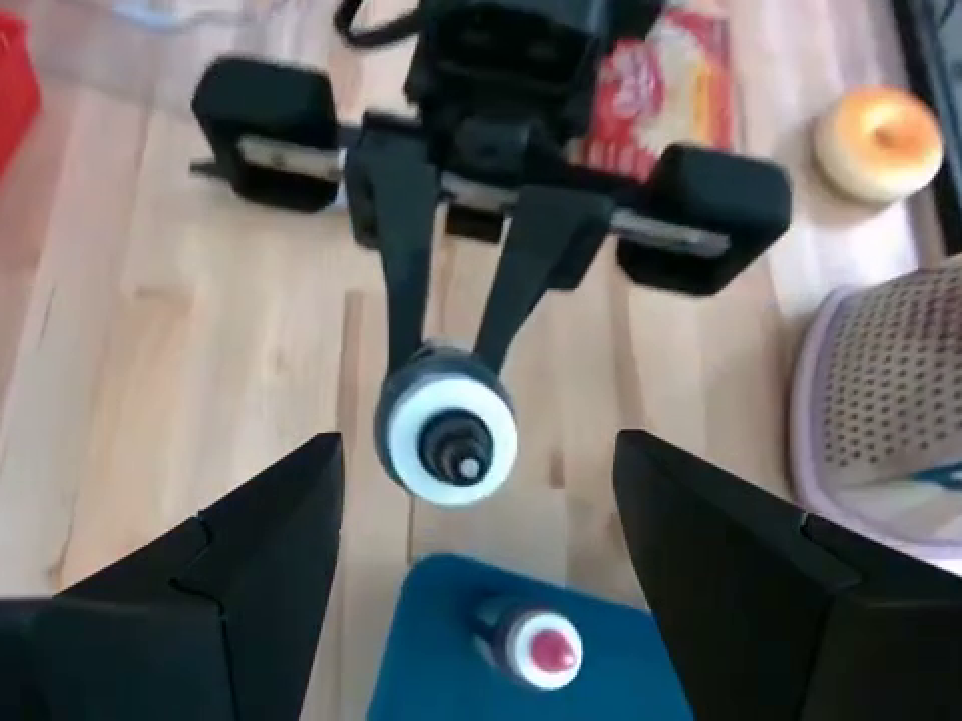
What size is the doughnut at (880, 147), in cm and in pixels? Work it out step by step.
Actual size ~ 8.0 cm
Edge pixels: (825, 171), (932, 118)
Size in the image = sqrt((932 - 825)**2 + (171 - 118)**2) = 119 px
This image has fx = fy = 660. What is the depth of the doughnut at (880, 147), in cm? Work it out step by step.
Distance = focal length * actual size / size in the image = 660 * 8.0 / 119 = 44.4 cm
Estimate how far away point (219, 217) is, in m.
0.396
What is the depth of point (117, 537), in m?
0.338
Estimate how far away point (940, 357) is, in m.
0.303
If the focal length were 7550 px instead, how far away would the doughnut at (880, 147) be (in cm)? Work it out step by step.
Distance = focal length * actual size / size in the image = 7550 * 8.0 / 119 = 507.6 cm
